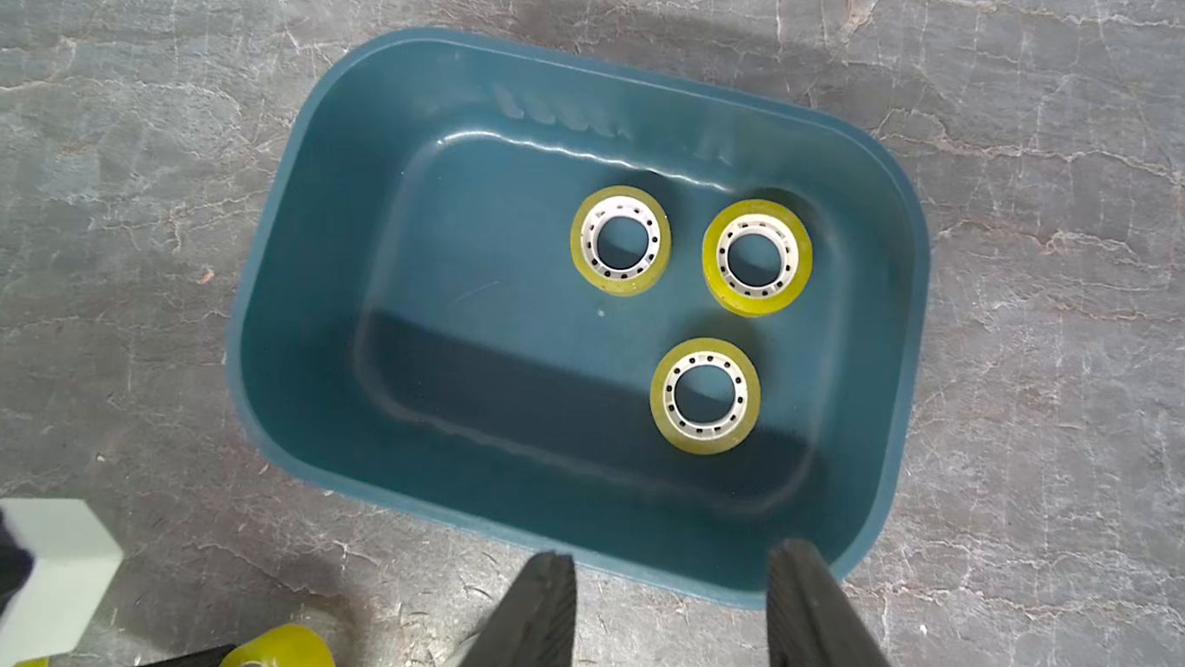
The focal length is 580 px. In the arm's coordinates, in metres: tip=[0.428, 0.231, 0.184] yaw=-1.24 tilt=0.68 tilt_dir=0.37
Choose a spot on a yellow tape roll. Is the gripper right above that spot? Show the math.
Yellow tape roll: pixel (704, 439)
Going straight down, the gripper lands at: (684, 477)
Gap right in the image ≈ 0.009 m
Gap up in the image ≈ 0.016 m
Image right, in the arm's axes = (cos(yaw), sin(yaw)) = (cos(-1.24), sin(-1.24)) = (0.325, -0.946)
Image up, in the arm's axes = (-sin(yaw), cos(yaw)) = (0.946, 0.325)
Move = gap right × image right + gap up × image up = 0.009 × (0.325, -0.946) + 0.016 × (0.946, 0.325) = (0.018, -0.003) m
Goal = tip + move = (0.428, 0.231) + (0.018, -0.003) = (0.446, 0.228) m
Length of the move = √(0.018² + (-0.003)²) = 0.018 m
Lined up (within 0.02 m)? 0.018 < 0.02, so yes
